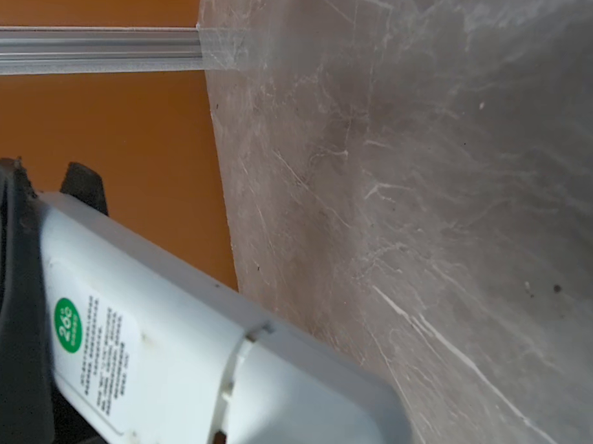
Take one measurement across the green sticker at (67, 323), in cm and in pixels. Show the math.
Physical span ≈ 1.4 cm
Edges: (62, 299), (73, 352)
Span in the image = √((73 - 62)² + (352 - 299)²) = 54 px
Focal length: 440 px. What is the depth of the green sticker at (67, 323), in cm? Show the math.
Distance = focal length × physical span / span in the image = 440 × 1.4 / 54 = 11.4 cm
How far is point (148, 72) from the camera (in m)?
0.671
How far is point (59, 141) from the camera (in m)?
0.623
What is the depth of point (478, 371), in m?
0.149
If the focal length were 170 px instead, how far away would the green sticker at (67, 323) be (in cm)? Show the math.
Distance = focal length × physical span / span in the image = 170 × 1.4 / 54 = 4.4 cm
